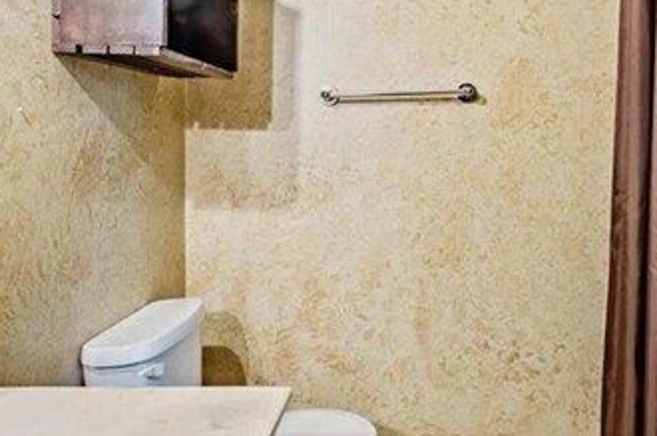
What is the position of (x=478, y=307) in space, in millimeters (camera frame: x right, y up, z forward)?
(490, -287, 2083)

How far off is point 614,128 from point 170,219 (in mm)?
1394

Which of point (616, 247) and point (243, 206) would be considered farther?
point (243, 206)

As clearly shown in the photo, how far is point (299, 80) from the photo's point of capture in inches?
82.5

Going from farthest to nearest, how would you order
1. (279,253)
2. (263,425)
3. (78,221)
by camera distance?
(279,253) → (78,221) → (263,425)

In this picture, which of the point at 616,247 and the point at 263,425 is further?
the point at 616,247

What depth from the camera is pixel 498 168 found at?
2.02 meters

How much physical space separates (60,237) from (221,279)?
775mm

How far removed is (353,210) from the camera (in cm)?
211

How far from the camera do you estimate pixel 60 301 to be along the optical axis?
4.85 feet

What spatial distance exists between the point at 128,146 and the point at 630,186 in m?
1.35

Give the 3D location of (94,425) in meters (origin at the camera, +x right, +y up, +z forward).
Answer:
(-0.31, -0.28, 0.99)

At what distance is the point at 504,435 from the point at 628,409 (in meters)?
0.50

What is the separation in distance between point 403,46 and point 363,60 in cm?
13

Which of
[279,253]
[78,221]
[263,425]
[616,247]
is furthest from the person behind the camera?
[279,253]

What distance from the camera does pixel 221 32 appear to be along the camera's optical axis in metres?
1.85

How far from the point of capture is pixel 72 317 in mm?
1523

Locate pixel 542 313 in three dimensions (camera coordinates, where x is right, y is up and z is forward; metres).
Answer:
(0.69, -0.31, 2.05)

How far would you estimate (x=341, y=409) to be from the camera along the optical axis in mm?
2196

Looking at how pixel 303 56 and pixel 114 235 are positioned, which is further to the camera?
pixel 303 56

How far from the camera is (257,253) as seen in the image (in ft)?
7.16

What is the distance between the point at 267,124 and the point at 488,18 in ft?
2.58

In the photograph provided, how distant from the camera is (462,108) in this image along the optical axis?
2.02m
